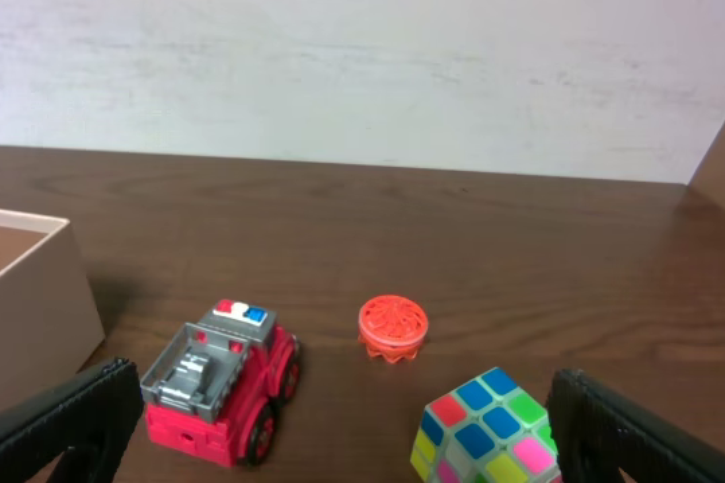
1. If the photo is revealed on screen with an upward wipe, which of the colourful puzzle cube at pixel (483,436) or the round orange lattice toy shows up first?
the colourful puzzle cube
2. Using a heat-style depth colormap where near is light and far is dark, would the round orange lattice toy or the colourful puzzle cube at pixel (483,436) be the darker patch? Answer the colourful puzzle cube at pixel (483,436) or the round orange lattice toy.
the round orange lattice toy
3. Suppose you skip the round orange lattice toy except when it is nearer the camera than the colourful puzzle cube at pixel (483,436). Do you skip the round orange lattice toy?
yes
4. Scanning the photo bottom row first and moving up, which gets encountered later, the colourful puzzle cube at pixel (483,436) or the round orange lattice toy?
the round orange lattice toy
